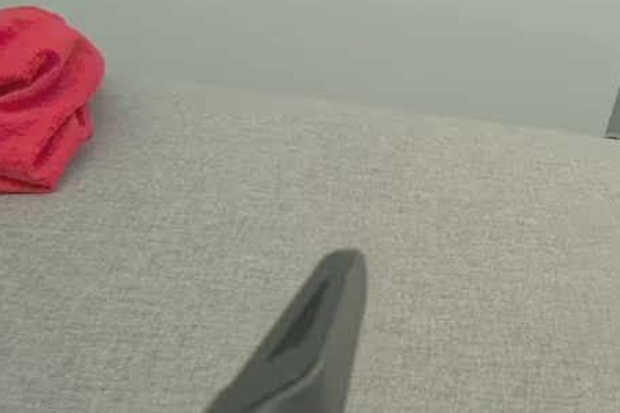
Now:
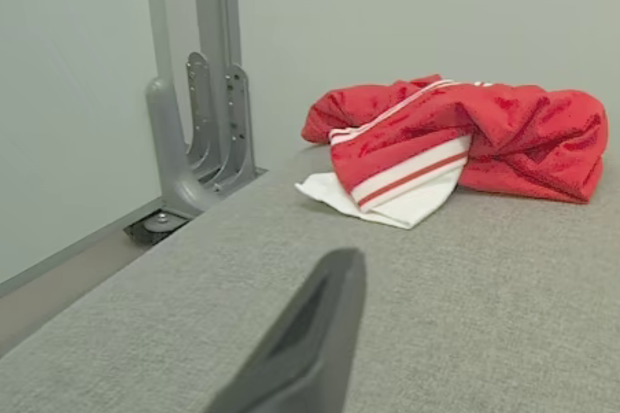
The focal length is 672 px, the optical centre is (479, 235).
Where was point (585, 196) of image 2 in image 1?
[45, 181]
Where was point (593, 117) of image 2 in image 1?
[43, 55]
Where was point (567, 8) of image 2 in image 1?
out of view
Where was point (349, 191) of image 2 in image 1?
out of view
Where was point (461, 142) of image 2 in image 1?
out of view
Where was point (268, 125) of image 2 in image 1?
out of view
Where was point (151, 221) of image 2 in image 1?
out of view
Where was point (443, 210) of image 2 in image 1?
out of view
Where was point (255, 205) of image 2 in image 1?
out of view
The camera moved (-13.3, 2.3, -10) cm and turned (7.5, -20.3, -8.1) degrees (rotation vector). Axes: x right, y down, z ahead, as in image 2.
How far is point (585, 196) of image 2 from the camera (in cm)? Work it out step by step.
In image 1: (45, 181)
Lens distortion: too large to triangulate
Depth ≈ 40.8 cm
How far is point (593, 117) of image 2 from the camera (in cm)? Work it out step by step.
In image 1: (43, 55)
Lens distortion: too large to triangulate
Depth ≈ 41.9 cm
